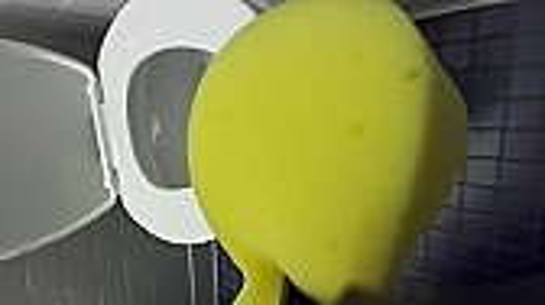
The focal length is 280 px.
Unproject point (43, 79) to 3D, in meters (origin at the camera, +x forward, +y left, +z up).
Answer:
(0.517, 0.406, 0.139)

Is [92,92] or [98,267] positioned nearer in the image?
[92,92]

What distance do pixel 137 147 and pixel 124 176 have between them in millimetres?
66

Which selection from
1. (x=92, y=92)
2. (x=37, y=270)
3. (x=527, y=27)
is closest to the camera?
(x=527, y=27)

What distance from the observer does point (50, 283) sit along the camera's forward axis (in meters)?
0.751

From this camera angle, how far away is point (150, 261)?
96.7cm

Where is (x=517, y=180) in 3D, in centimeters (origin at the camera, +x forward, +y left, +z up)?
(46.9, -42.2, -4.2)

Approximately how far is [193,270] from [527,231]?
99.4 centimetres

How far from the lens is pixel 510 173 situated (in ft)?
1.552

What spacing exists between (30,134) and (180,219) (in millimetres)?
324

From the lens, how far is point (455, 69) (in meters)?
0.511

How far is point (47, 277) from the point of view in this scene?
74.5 centimetres

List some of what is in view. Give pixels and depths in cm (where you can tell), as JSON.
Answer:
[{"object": "seat", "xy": [157, 215], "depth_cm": 47.0}, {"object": "sponge", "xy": [326, 147]}, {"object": "lid", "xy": [40, 147], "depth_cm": 51.0}]

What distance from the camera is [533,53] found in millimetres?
437

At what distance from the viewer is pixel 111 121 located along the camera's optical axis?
0.539m

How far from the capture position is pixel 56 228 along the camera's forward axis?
1.661ft

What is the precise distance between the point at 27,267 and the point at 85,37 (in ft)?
1.996
